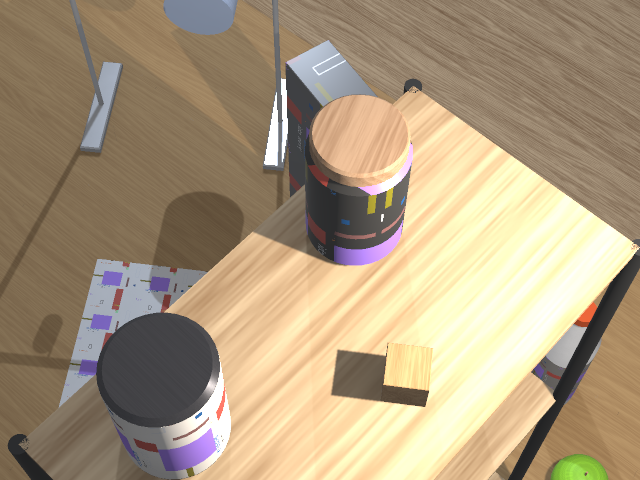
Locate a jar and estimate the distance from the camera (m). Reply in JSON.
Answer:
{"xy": [357, 178], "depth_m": 0.703}

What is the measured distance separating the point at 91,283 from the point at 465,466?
65.0 centimetres

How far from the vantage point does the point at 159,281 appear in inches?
58.46

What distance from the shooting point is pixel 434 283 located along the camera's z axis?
31.50 inches

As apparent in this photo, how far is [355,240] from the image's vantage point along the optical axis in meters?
0.767

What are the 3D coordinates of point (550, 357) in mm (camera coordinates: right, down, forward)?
(272, 139, 1283)

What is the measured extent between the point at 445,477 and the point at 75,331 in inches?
24.21

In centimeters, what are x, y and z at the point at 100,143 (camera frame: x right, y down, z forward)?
(-32.0, -14.1, 158.3)

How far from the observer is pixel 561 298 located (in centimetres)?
79.5

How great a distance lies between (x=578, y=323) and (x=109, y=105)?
2.553ft

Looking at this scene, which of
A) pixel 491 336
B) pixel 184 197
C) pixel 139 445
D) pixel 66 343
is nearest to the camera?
pixel 139 445

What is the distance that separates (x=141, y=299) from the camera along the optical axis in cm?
147.1

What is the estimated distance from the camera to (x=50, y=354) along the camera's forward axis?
143.1cm

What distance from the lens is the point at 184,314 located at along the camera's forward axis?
0.786 m

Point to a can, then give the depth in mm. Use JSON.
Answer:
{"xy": [165, 394], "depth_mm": 639}

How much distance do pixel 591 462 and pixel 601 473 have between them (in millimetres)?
17

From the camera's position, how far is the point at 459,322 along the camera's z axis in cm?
78.5

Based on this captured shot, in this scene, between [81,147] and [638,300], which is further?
[81,147]

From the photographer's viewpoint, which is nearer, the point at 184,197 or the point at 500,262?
the point at 500,262
